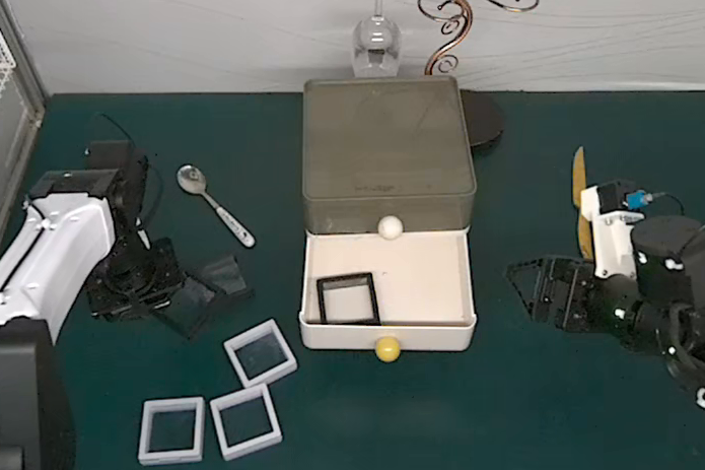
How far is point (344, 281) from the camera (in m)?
0.902
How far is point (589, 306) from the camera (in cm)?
69.5
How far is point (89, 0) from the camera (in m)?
1.115
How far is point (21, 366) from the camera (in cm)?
46.4
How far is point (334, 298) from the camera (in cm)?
90.5
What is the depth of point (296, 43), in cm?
119.0
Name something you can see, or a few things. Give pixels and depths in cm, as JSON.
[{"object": "three-tier drawer organizer", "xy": [390, 191], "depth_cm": 85.3}, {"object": "metal spoon", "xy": [189, 177], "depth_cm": 110.9}, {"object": "clear wine glass", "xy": [375, 40], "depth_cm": 97.1}, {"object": "ornate metal cup stand", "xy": [444, 1], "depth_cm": 86.9}]
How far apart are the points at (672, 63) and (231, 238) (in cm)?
76.7
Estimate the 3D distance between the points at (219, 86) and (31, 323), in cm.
77.9
